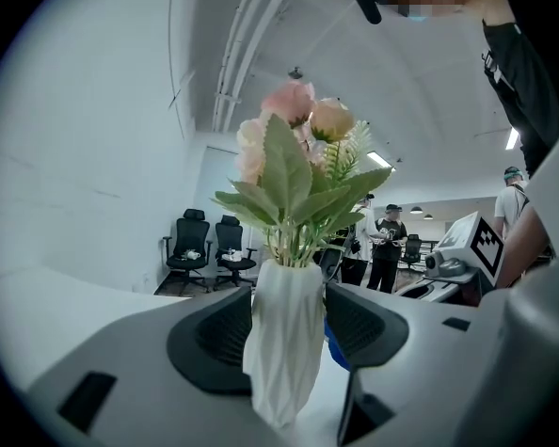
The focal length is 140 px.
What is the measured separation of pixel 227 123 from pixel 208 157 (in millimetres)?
705

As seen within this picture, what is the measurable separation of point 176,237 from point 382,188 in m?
6.037

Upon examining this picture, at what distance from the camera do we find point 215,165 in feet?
7.901

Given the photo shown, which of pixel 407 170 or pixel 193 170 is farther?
pixel 407 170

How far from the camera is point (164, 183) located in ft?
4.631

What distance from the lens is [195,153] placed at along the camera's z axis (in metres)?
2.209

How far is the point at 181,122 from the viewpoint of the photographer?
137.9 centimetres

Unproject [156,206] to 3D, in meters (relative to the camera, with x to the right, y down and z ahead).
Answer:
(-1.373, -0.174, 1.320)

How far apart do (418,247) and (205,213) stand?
17.325 feet

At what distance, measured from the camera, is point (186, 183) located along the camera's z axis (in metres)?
2.159

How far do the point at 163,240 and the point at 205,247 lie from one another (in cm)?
66.2

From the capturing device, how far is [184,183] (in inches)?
84.29

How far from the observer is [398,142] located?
2.974 meters

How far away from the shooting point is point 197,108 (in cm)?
177.5

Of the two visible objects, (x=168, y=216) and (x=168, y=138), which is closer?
(x=168, y=138)

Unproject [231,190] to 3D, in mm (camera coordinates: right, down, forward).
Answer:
(-908, -610, 2556)

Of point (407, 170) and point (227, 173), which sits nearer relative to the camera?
point (227, 173)

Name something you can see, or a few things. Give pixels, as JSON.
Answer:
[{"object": "white ribbed vase", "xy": [286, 343]}]
